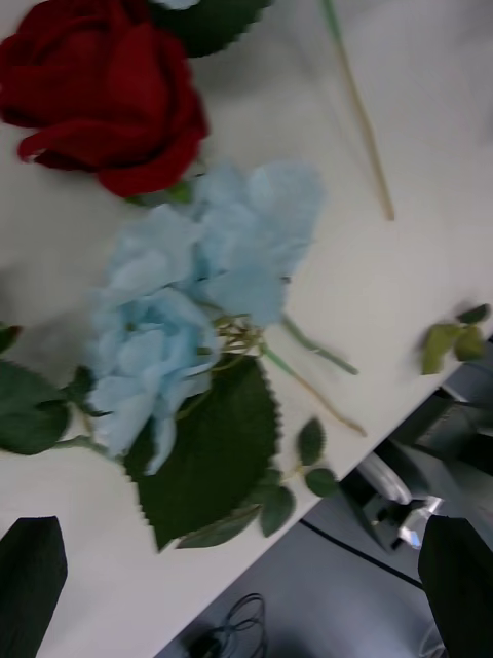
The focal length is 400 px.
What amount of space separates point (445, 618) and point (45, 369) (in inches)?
8.64

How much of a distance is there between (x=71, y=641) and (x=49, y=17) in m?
0.403

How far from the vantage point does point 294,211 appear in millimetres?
181

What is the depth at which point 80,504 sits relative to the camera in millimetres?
274

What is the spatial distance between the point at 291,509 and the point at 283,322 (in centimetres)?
18.6

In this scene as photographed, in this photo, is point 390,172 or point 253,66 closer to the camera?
point 253,66

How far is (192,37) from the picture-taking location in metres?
0.179

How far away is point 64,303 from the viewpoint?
8.90 inches

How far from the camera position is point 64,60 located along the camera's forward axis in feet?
0.510

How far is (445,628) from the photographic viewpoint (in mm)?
89

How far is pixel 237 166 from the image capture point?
0.247 meters

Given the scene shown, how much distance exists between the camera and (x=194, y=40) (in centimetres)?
18.1

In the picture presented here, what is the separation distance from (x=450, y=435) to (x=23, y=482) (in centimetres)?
54.1

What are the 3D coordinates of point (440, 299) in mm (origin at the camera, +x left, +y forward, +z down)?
(-190, 389, -29)

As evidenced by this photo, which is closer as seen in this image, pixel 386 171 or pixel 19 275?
pixel 19 275

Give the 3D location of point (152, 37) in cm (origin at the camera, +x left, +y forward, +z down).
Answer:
(3.6, 15.8, -11.6)

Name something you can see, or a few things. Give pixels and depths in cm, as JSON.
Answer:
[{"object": "velvety red rose", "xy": [103, 93], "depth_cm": 15.0}]

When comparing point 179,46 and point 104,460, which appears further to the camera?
point 104,460
